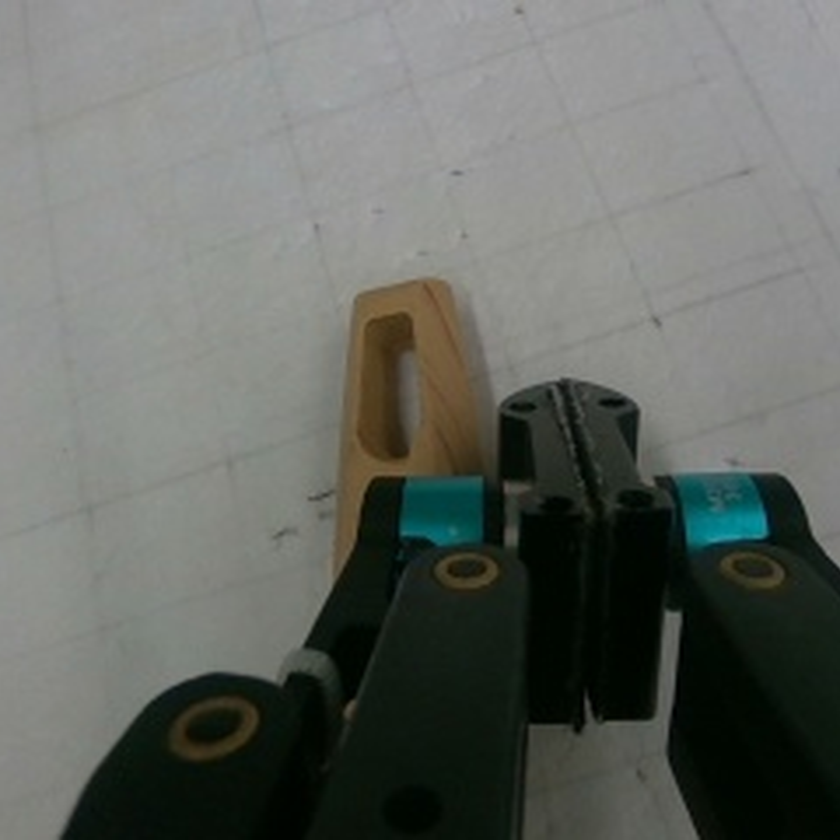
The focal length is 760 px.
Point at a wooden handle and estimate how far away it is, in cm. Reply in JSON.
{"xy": [404, 323], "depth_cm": 9.8}
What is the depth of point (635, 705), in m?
0.076
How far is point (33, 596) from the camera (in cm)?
11.6
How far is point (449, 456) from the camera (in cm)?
9.0
